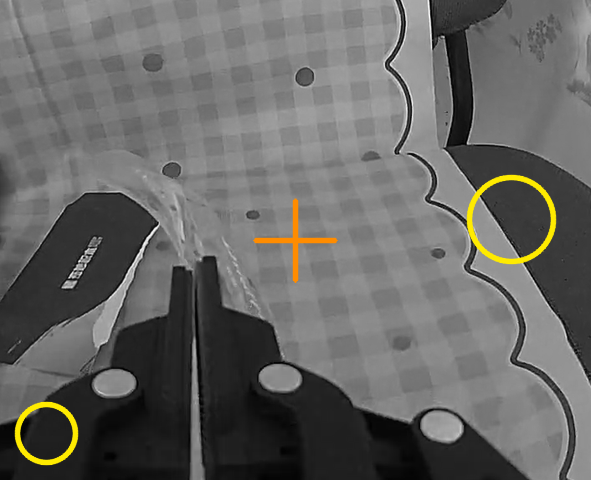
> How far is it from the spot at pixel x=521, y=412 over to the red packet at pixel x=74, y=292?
24.2cm.
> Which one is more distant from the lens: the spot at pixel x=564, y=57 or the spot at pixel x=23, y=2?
The spot at pixel x=564, y=57.
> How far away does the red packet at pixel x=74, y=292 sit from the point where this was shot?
26.9cm.
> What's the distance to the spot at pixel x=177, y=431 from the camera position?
7.5cm.
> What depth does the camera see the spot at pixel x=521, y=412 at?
22.3cm.
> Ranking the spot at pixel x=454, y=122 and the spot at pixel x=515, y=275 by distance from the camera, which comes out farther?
The spot at pixel x=454, y=122.
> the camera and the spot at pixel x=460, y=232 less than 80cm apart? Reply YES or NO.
YES.
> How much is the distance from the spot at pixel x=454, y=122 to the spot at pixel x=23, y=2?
36.4cm.
